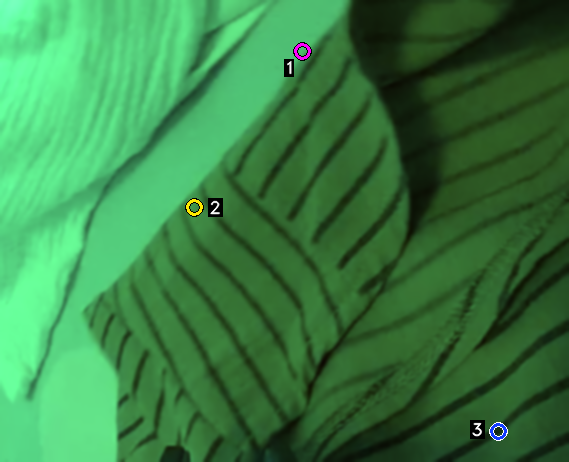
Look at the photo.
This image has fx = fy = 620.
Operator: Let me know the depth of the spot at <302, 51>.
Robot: 0.210 m
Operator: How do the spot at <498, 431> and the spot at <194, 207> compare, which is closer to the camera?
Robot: the spot at <498, 431>
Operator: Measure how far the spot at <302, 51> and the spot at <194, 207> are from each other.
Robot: 0.066 m
